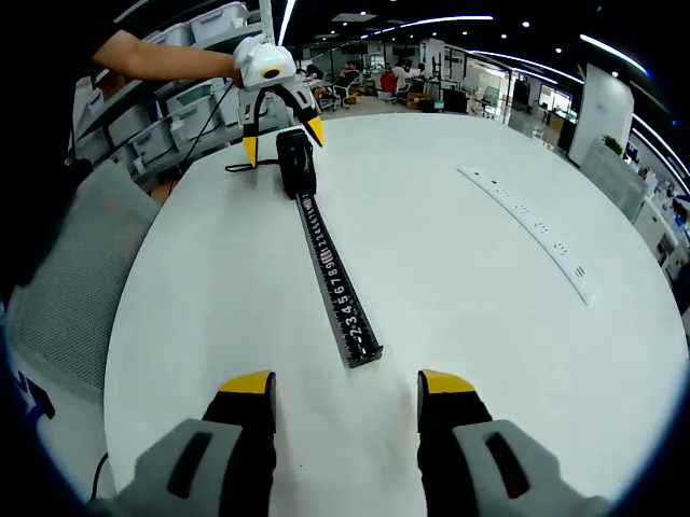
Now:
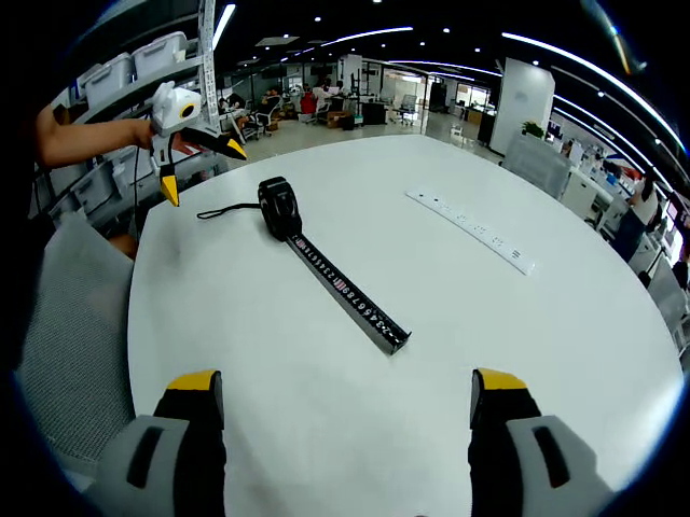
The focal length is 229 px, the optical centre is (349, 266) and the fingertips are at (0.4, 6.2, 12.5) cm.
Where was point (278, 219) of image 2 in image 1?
[290, 174]
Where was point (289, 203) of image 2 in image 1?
[300, 156]
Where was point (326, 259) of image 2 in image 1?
[323, 223]
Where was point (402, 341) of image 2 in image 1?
[370, 354]
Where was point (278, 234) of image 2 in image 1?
[289, 190]
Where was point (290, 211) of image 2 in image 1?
[301, 166]
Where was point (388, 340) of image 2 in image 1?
[350, 348]
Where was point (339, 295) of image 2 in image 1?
[319, 269]
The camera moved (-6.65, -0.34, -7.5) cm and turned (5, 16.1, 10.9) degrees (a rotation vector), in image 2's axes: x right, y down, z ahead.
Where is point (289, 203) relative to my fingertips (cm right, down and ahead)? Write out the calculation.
In image 1: (300, 156)
Lens distortion: small
With the camera's turn undone = (300, 156) rotated by (-5, -16.1, -10.9) degrees = (209, 187)
Shift in x = 209 - 289 = -80 px
Pixels from centre = 209 - 349 = -140 px
Depth = (focal length × move right - pixels from centre × move ahead) / shift = (229 × (-6.65) - (-140) × (-7.5)) / (-80) = (-1522.85 - 1050) / (-80) = -2572.85 / (-80) = 32.2 cm
Right of the camera ≈ -8.8 cm
Down from the camera ≈ -9.4 cm
From the fingertips = (right, down, depth) - fingertips = (-8.8, -9.4, 32.2) - (0.4, 6.2, 12.5) = (-9.2, -15.6, 19.7) cm
Between the fingers? no
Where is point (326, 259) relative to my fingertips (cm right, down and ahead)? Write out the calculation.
In image 1: (323, 223)
Lens distortion: small
With the camera's turn undone = (323, 223) rotated by (-5, -16.1, -10.9) degrees = (248, 253)
Shift in x = 248 - 326 = -78 px
Pixels from centre = 248 - 349 = -101 px
Depth = (focal length × move right - pixels from centre × move ahead) / shift = (229 × (-6.65) - (-101) × (-7.5)) / (-78) = (-1522.85 - 757.5) / (-78) = -2280.35 / (-78) = 29.2 cm
Right of the camera = (x - centre x) × depth / focal length = (326 - 349) × 29.2 / 229 = -2.9 cm
Down from the camera = (y - centre y) × depth / focal length = (259 - 266) × 29.2 / 229 = -0.9 cm
From the fingertips = (right, down, depth) - fingertips = (-2.9, -0.9, 29.2) - (0.4, 6.2, 12.5) = (-3.3, -7.1, 16.7) cm
Between the fingers? no
